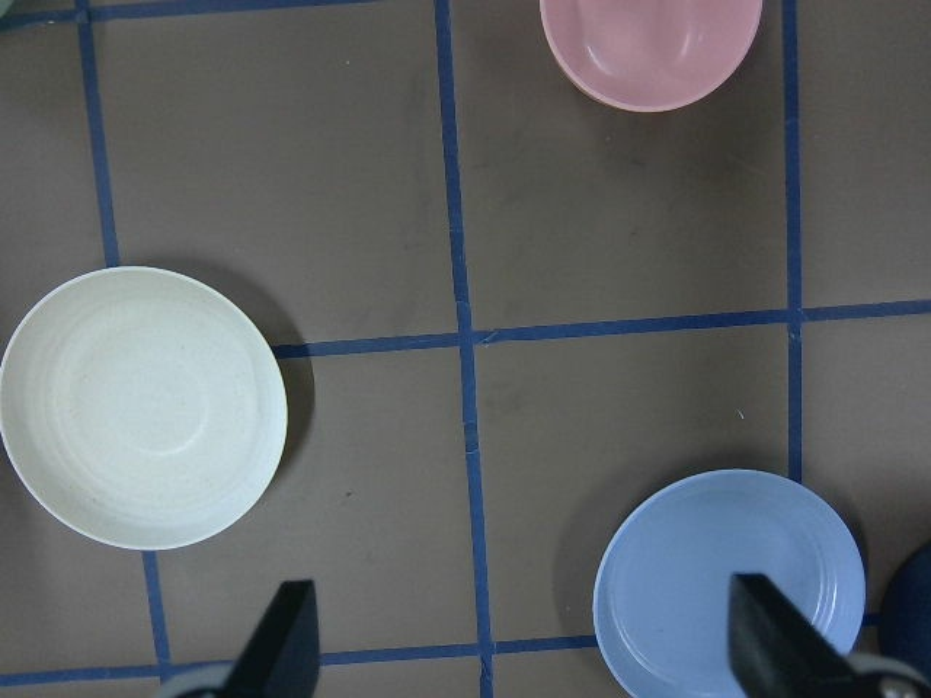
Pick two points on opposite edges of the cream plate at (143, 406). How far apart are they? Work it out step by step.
Physical size ≈ 20.2 cm
Edge pixels: (143, 268), (143, 548)
Size in pixels = 548 - 268 = 280 px
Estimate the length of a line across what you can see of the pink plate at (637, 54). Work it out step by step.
Physical size ≈ 11.8 cm
Edge pixels: (554, 55), (744, 55)
Size in pixels = 744 - 554 = 190 px
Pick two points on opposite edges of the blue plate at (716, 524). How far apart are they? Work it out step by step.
Physical size ≈ 19.7 cm
Edge pixels: (598, 636), (847, 530)
Size in pixels = sqrt((847 - 598)^2 + (636 - 530)^2) = 271 px
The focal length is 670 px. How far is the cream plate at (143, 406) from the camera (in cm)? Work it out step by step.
Distance from the camera = focal length * physical size / size in pixels = 670 * 20.2 / 280 = 48.3 cm
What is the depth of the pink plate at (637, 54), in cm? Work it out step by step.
Distance from the camera = focal length * physical size / size in pixels = 670 * 11.8 / 190 = 41.6 cm
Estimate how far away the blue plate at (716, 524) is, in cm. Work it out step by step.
Distance from the camera = focal length * physical size / size in pixels = 670 * 19.7 / 271 = 48.7 cm
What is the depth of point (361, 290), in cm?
48.3
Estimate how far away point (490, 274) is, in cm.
48.3
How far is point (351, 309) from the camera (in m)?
0.484
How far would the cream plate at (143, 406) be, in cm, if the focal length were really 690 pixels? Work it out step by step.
Distance from the camera = focal length * physical size / size in pixels = 690 * 20.2 / 280 = 49.8 cm
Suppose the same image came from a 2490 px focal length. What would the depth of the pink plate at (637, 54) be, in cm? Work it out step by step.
Distance from the camera = focal length * physical size / size in pixels = 2490 * 11.8 / 190 = 154.6 cm
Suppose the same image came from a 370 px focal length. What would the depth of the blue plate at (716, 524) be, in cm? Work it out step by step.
Distance from the camera = focal length * physical size / size in pixels = 370 * 19.7 / 271 = 26.9 cm
